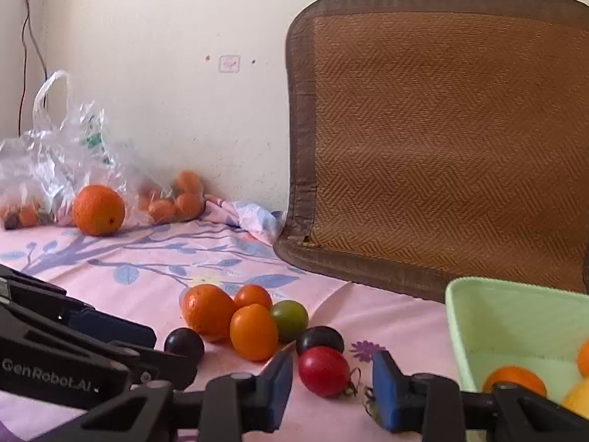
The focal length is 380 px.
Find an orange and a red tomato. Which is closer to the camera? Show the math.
Orange: at (252, 330), depth ~ 22.7 cm
Red tomato: at (323, 369), depth ~ 20.4 cm
Depths: 20.4 < 22.7
Answer: red tomato
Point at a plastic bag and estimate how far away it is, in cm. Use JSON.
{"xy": [31, 177], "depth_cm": 42.7}
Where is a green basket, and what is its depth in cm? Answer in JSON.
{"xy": [502, 323], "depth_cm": 26.0}
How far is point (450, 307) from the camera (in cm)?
21.4
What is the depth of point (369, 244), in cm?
43.7
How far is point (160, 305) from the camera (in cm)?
28.5
